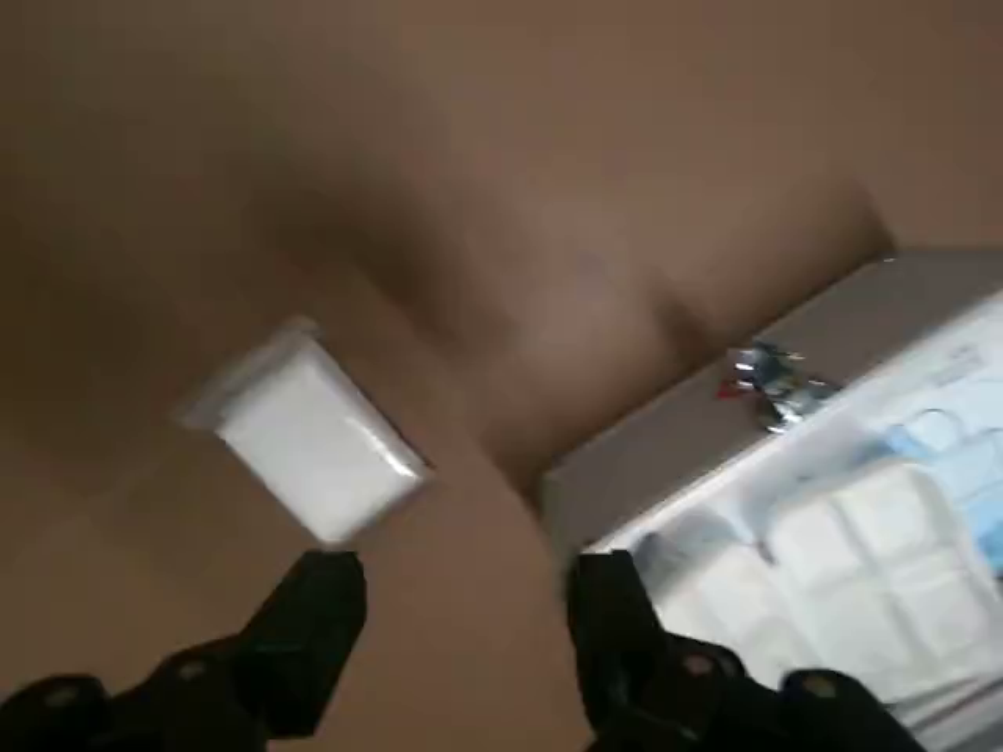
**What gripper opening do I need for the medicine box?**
about 7.3 centimetres

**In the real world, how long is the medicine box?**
about 12.0 centimetres

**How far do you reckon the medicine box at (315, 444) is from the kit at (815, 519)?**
about 25.5 centimetres

